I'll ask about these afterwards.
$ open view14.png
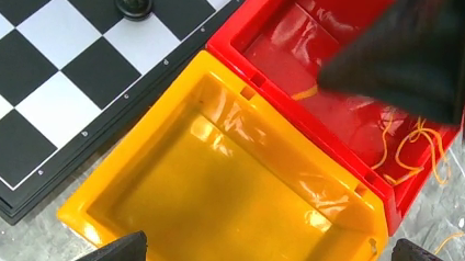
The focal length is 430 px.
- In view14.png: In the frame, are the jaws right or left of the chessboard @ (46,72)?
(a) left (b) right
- b
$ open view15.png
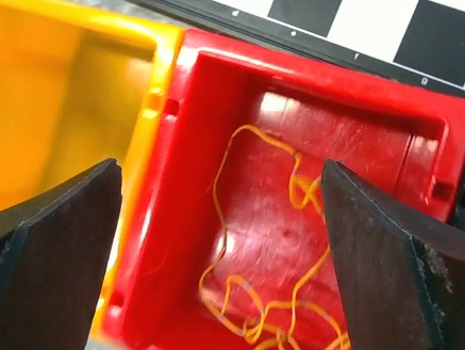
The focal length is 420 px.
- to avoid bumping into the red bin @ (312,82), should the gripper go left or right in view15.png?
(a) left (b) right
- a
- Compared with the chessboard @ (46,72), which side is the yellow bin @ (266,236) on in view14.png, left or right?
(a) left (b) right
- b
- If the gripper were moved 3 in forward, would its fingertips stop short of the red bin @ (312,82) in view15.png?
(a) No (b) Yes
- a
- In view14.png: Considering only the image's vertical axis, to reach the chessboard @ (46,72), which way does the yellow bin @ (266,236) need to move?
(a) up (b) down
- a
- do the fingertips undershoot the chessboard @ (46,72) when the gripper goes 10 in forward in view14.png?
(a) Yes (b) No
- b
